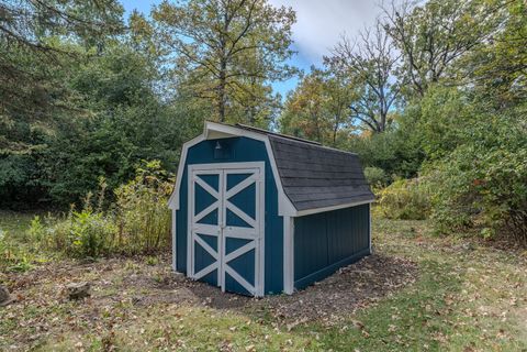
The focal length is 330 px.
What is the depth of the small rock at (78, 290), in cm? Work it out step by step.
Edges: (65, 291), (90, 291)
Real size ≈ 31.8 cm
Apparent size = 90 - 65 = 25 px
Distance from the camera = focal length · real size / apparent size = 330 · 31.8 / 25 = 419.8 cm
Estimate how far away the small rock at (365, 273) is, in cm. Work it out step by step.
Edges: (353, 272), (374, 272)
Real size ≈ 34.6 cm
Apparent size = 374 - 353 = 21 px
Distance from the camera = focal length · real size / apparent size = 330 · 34.6 / 21 = 543.7 cm
